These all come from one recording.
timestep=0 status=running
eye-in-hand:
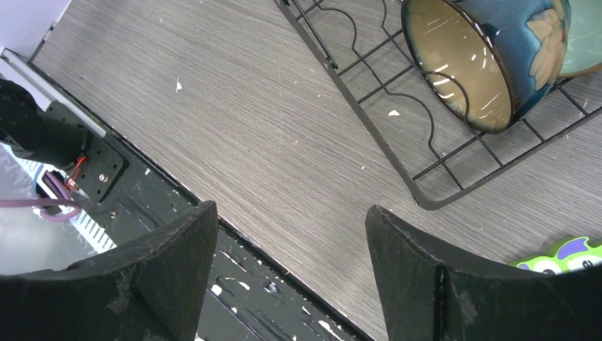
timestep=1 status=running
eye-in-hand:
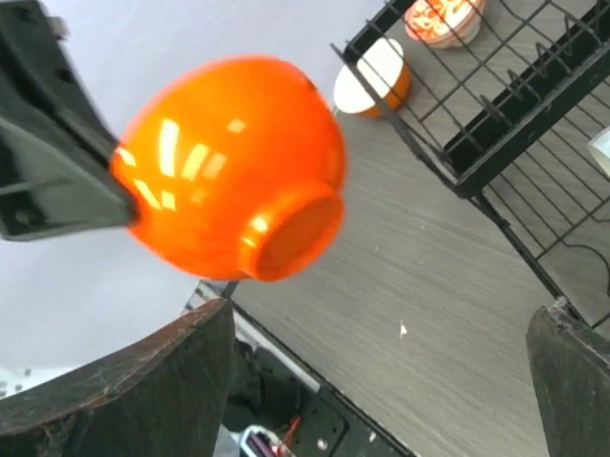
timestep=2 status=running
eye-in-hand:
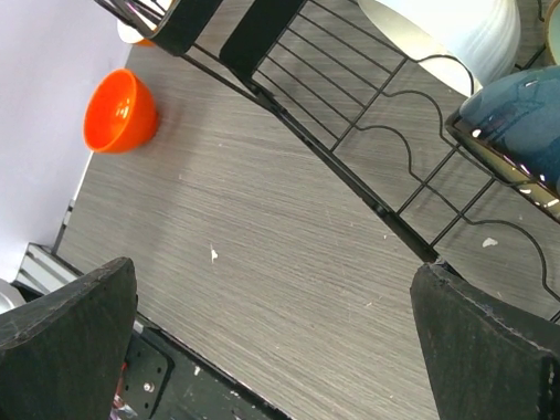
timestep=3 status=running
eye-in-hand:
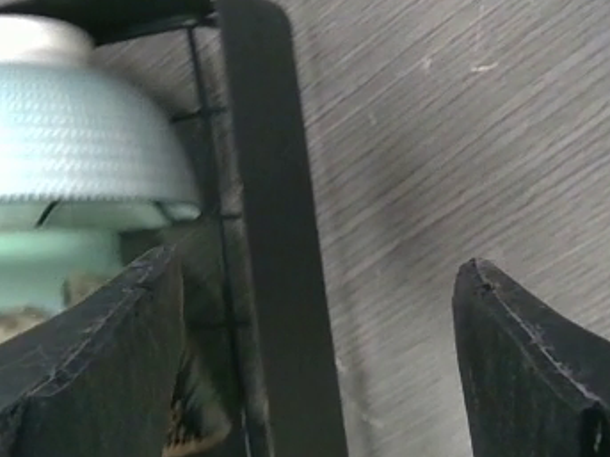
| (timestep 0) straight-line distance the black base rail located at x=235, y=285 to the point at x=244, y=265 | 2.3 centimeters |
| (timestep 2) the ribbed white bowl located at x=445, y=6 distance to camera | 28.2 centimeters |
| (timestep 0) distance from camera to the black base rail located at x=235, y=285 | 32.6 centimeters |
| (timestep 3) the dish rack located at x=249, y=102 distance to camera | 21.1 centimeters |
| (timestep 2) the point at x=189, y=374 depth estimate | 49.1 centimeters |
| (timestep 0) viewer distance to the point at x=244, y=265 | 32.8 centimeters |
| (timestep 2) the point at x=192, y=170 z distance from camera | 56.9 centimeters |
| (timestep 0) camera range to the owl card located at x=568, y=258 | 22.6 centimeters |
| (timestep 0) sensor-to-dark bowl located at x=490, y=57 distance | 17.6 centimeters |
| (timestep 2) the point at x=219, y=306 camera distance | 48.9 centimeters |
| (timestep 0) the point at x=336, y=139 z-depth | 32.3 centimeters |
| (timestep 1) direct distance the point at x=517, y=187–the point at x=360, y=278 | 22.6 centimeters |
